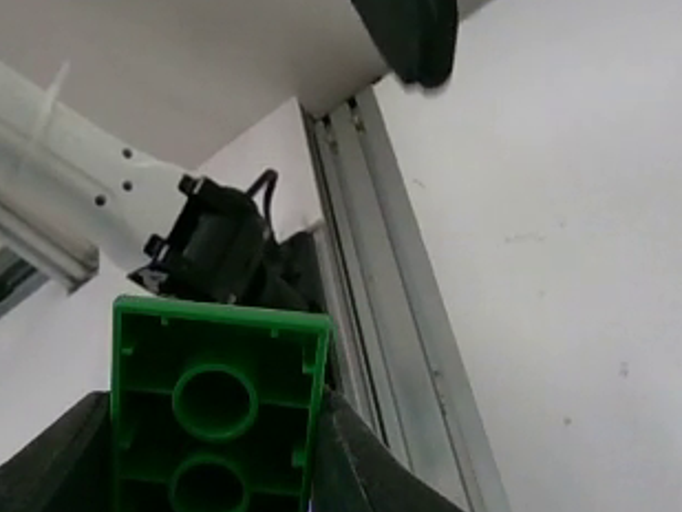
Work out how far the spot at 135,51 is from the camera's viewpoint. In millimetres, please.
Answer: 785 millimeters
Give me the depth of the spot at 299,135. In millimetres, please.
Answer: 797 millimeters
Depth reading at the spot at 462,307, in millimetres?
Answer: 566 millimeters
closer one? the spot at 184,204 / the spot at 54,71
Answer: the spot at 184,204
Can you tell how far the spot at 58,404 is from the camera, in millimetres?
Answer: 789 millimeters
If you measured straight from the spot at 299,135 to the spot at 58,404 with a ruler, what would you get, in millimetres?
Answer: 337 millimeters
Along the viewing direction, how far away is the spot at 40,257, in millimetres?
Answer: 897 millimeters
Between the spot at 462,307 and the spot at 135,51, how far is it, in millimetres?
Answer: 408 millimeters
